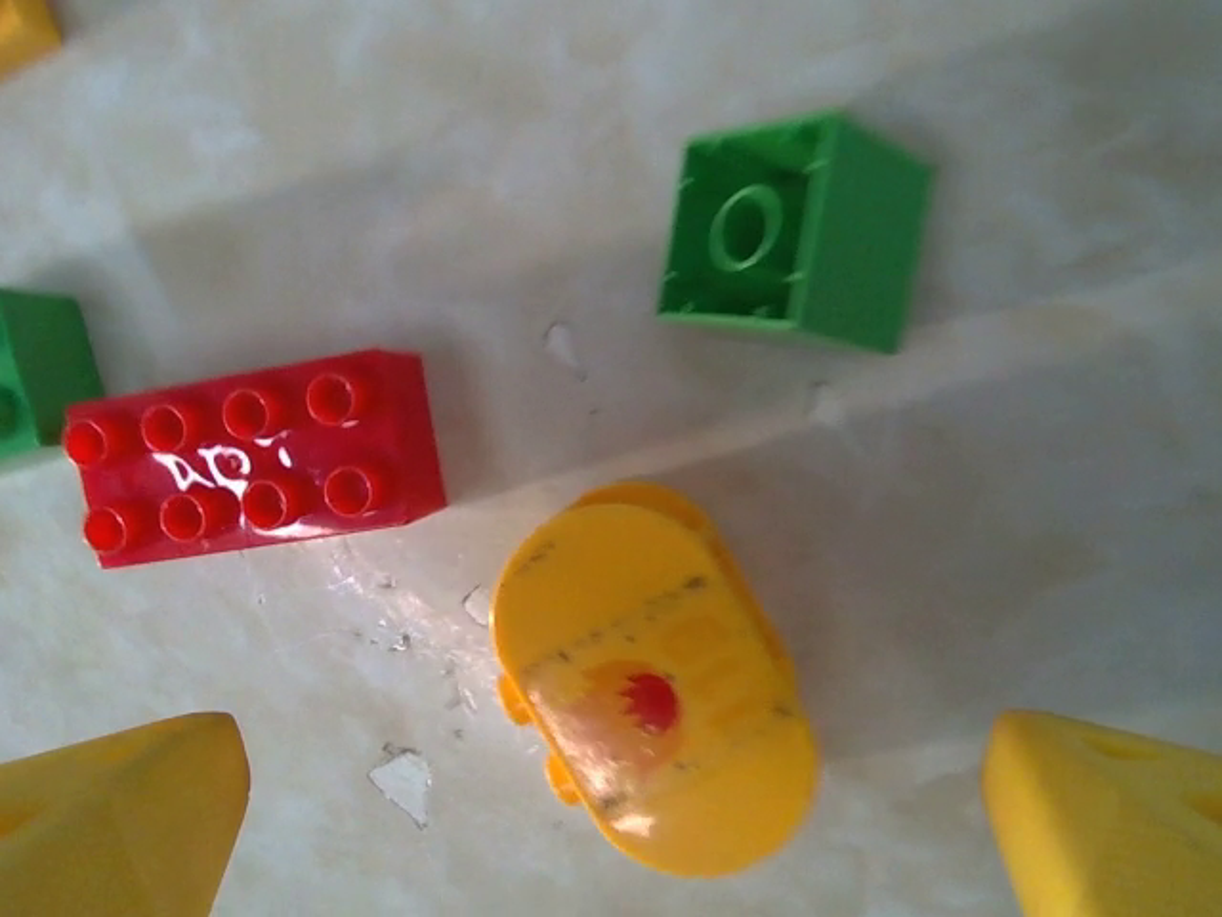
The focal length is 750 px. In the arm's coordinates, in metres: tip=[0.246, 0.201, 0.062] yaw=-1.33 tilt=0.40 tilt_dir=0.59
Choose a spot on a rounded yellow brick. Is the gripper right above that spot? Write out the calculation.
Rounded yellow brick: at (650, 688)
Going straight down, the gripper lands at: (637, 683)
Gap right in the picture ~ 0.002 m
Gap up in the picture ~ 0.000 m
Picture right, in the arm's axes = (cos(yaw), sin(yaw)) = (cos(-1.33), sin(-1.33)) = (0.238, -0.971)
Picture up, in the arm's axes = (-sin(yaw), cos(yaw)) = (0.971, 0.238)
Move = gap right * picture right + gap up * picture up = 0.002 * (0.238, -0.971) + 0.000 * (0.971, 0.238) = (0.000, -0.002) m
Goal = tip + move = (0.246, 0.201) + (0.000, -0.002) = (0.246, 0.199) m
Distance to move = sqrt(0.000**2 + (-0.002)**2) = 0.002 m
Lined up (within 0.02 m)? 0.002 < 0.02, so yes
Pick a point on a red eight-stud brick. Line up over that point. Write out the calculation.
Red eight-stud brick: at (254, 478)
Going straight down, the gripper lands at: (637, 683)
Gap right in the picture ~ -0.069 m
Gap up in the picture ~ 0.031 m
Picture right, in the arm's axes = (cos(yaw), sin(yaw)) = (cos(-1.33), sin(-1.33)) = (0.238, -0.971)
Picture up, in the arm's axes = (-sin(yaw), cos(yaw)) = (0.971, 0.238)
Move = gap right * picture right + gap up * picture up = -0.069 * (0.238, -0.971) + 0.031 * (0.971, 0.238) = (0.014, 0.074) m
Goal = tip + move = (0.246, 0.201) + (0.014, 0.074) = (0.260, 0.275) m
Distance to move = sqrt(0.014**2 + 0.074**2) = 0.075 m
Already lined up (within 0.02 m)? 0.075 >= 0.02, so no
